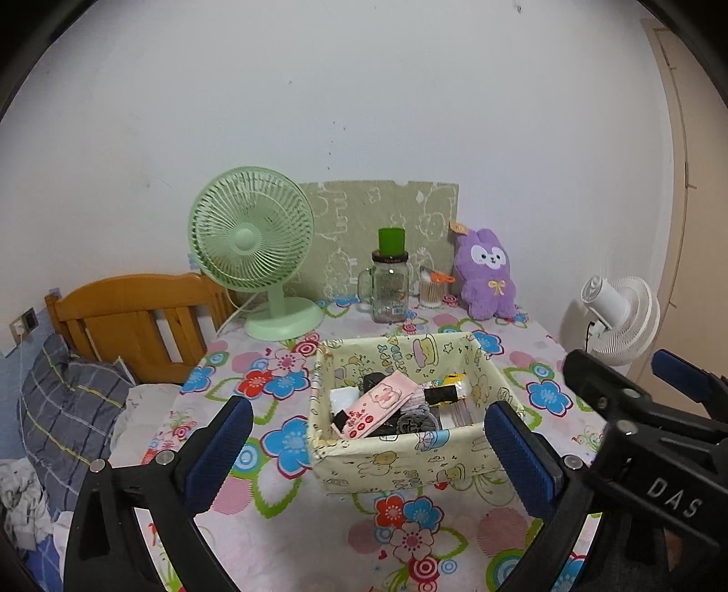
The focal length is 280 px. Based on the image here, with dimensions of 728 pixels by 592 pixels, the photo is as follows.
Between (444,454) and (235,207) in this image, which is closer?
(444,454)

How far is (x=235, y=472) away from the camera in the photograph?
0.856 feet

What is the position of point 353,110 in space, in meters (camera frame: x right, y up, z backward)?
(-0.029, 0.453, -0.488)

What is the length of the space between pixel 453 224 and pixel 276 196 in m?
0.415

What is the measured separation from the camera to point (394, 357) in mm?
341

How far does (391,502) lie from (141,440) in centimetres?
45.6

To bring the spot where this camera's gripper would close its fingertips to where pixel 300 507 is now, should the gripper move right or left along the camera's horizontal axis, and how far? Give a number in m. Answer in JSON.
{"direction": "left", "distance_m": 0.067}

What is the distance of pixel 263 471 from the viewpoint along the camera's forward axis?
267mm

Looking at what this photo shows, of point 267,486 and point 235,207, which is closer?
point 267,486

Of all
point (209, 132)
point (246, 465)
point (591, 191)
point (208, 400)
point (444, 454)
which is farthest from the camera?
point (591, 191)

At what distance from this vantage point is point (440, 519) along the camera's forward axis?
0.215 meters

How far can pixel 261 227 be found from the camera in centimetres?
38.6

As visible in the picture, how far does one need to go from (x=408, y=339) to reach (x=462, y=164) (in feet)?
1.561

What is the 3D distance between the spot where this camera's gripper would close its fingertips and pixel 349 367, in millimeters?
214

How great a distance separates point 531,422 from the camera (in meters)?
0.312

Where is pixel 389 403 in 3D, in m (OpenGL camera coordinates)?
(0.022, -0.083, -0.265)

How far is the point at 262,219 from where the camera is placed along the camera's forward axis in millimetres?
382

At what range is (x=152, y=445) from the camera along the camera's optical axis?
10.68 inches

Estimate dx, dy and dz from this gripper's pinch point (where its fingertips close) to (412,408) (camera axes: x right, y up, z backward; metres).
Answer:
(0.045, -0.054, -0.135)

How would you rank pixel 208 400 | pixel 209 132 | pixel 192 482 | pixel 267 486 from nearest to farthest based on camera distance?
pixel 192 482, pixel 267 486, pixel 208 400, pixel 209 132

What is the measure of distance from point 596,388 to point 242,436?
0.141 m

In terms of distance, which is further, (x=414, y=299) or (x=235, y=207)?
(x=414, y=299)

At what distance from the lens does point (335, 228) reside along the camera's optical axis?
24.18 inches

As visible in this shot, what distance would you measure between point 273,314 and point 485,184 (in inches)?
22.68

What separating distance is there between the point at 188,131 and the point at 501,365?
84.2 centimetres

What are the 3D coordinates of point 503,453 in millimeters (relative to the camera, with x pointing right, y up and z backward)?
(51, -51, -88)

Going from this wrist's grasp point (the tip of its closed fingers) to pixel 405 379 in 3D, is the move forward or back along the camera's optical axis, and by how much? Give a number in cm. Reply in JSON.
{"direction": "forward", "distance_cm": 15.2}
